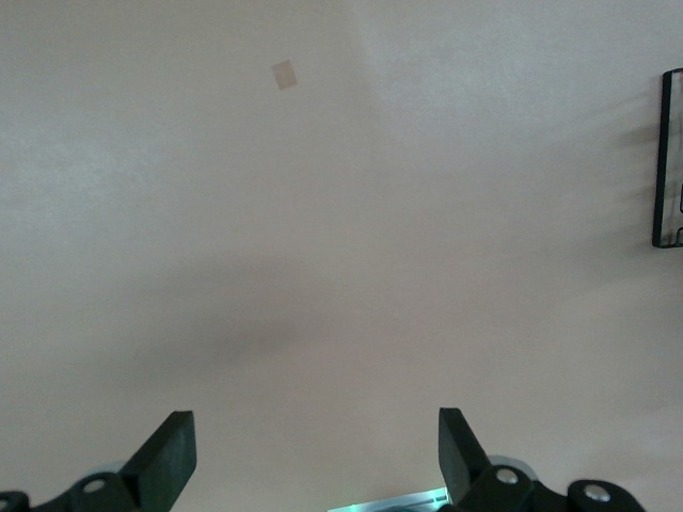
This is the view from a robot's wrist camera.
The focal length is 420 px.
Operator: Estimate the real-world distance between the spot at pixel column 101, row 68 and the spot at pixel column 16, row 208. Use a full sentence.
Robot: The spot at pixel column 16, row 208 lies at a distance from the spot at pixel column 101, row 68 of about 21.4 centimeters.
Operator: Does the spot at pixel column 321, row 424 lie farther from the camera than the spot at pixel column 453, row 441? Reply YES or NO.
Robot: YES.
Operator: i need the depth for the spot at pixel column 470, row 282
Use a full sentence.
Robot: The camera depth at the spot at pixel column 470, row 282 is 57.0 centimeters.
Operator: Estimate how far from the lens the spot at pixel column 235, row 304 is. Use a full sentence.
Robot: The distance from the camera to the spot at pixel column 235, row 304 is 57.0 centimeters.
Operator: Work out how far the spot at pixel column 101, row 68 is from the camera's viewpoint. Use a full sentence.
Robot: Relative to the camera, the spot at pixel column 101, row 68 sits at a depth of 49.5 centimeters.
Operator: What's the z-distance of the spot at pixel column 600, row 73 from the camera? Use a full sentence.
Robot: The estimated depth of the spot at pixel column 600, row 73 from the camera is 51.0 centimeters.
